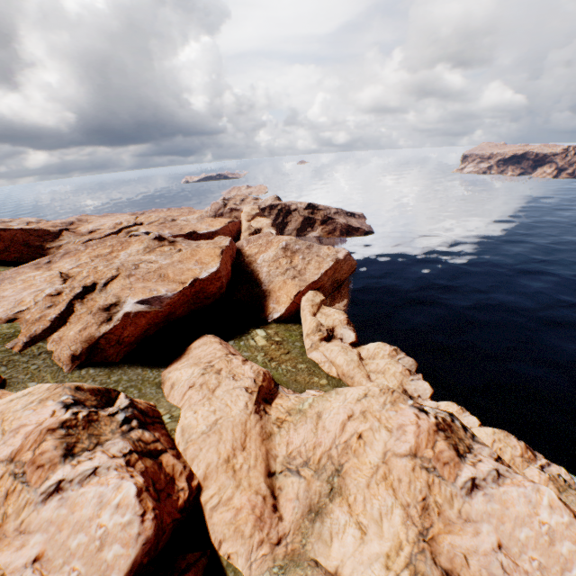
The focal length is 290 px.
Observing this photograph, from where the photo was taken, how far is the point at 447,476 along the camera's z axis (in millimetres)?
19172

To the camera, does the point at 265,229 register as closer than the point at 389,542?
No

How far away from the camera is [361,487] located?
767 inches

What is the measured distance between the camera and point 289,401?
27312 millimetres

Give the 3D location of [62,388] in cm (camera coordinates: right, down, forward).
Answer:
(-1662, 740, 2123)

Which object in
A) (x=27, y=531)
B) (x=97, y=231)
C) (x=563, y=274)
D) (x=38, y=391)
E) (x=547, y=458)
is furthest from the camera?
(x=97, y=231)

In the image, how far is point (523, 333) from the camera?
43844 millimetres

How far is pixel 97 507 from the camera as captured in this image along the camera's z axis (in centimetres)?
1548

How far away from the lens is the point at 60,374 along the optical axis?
30.1 metres

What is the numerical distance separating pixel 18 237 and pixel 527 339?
95.6 m

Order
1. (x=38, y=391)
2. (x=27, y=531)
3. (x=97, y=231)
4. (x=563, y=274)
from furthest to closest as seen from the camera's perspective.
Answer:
(x=97, y=231), (x=563, y=274), (x=38, y=391), (x=27, y=531)

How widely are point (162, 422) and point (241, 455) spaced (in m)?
7.82

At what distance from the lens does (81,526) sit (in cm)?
1513

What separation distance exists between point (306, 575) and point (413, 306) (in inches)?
1754

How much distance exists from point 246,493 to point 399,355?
89.3ft

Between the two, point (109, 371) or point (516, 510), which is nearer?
point (516, 510)

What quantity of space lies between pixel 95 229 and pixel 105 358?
58.1 metres

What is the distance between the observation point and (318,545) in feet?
58.0

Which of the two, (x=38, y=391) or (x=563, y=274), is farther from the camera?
(x=563, y=274)

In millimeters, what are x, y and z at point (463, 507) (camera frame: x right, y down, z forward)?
(11083, 13804, 18141)

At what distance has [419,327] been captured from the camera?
46688mm

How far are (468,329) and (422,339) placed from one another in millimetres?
8180

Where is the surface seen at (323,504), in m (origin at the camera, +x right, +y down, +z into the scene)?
(2.38, 14.47, 19.25)
